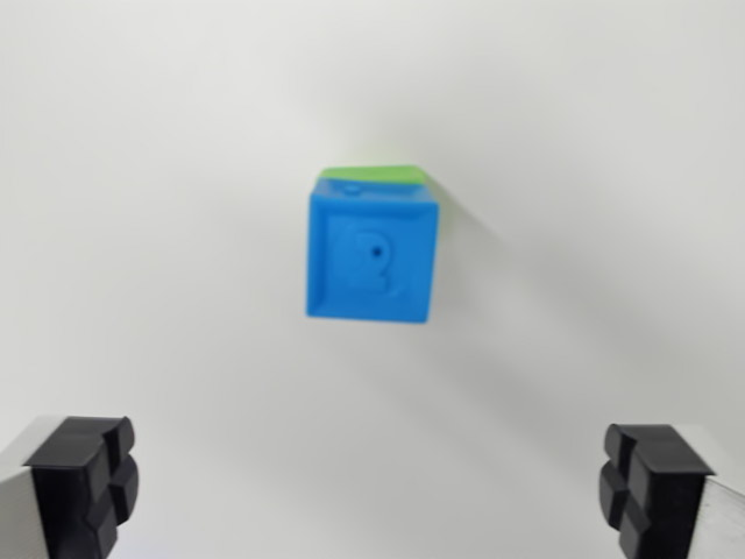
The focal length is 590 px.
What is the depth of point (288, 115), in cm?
33.1
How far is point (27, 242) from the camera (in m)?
0.35
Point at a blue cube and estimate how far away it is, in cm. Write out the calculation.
Location: (374, 214)
Edges: (310, 241), (434, 245)
Span in pixels = √((434 - 310)² + (245 - 241)²) = 124 px
True span ≈ 5.1 cm
Depth = focal length × true span / span in pixels = 590 × 5.1 / 124 = 24.3 cm
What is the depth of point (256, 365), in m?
0.37
